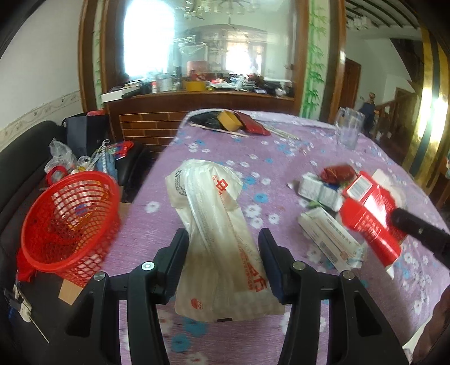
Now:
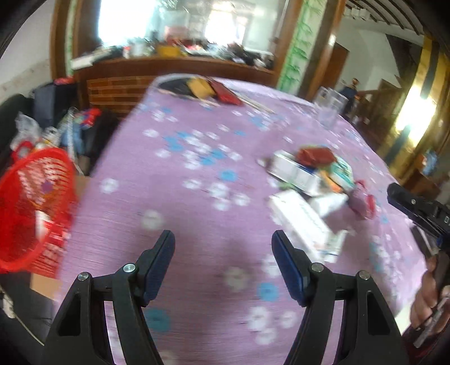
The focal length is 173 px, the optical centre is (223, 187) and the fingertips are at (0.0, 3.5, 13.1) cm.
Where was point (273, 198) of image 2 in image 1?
[302, 215]
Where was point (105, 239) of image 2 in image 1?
[147, 251]
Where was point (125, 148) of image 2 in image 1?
[163, 176]
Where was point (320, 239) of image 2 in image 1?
[347, 249]
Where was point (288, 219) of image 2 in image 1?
[316, 233]
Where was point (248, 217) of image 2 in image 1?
[280, 233]
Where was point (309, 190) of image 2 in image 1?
[335, 206]
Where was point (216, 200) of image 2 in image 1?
[251, 219]
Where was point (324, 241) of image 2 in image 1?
[351, 250]
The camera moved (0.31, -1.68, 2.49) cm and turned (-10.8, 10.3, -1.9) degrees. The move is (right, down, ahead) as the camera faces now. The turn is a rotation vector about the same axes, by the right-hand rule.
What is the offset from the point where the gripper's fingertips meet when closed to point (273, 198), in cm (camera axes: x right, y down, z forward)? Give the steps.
In image 1: (302, 215)
Lens distortion: too large to triangulate
Depth by eye ≈ 22.5 cm
Right of the camera = (x − centre x) × depth ÷ focal length = (273 − 223) × 22.5 ÷ 173 = 6.5 cm
Down from the camera = (y − centre y) × depth ÷ focal length = (198 − 187) × 22.5 ÷ 173 = 1.4 cm
From the fingertips = (right, down, depth) − fingertips = (6.5, 1.4, 22.5) − (0.0, 3.5, 13.1) = (6.5, -2.1, 9.4) cm
Between the fingers? no
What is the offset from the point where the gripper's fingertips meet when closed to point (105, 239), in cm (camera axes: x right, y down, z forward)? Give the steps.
In image 1: (147, 251)
Lens distortion: too large to triangulate
Depth by eye ≈ 15.1 cm
Right of the camera ≈ -13.0 cm
Down from the camera ≈ 5.8 cm
From the fingertips = (right, down, depth) − fingertips = (-13.0, 5.8, 15.1) − (0.0, 3.5, 13.1) = (-13.0, 2.3, 2.0) cm
Between the fingers? no
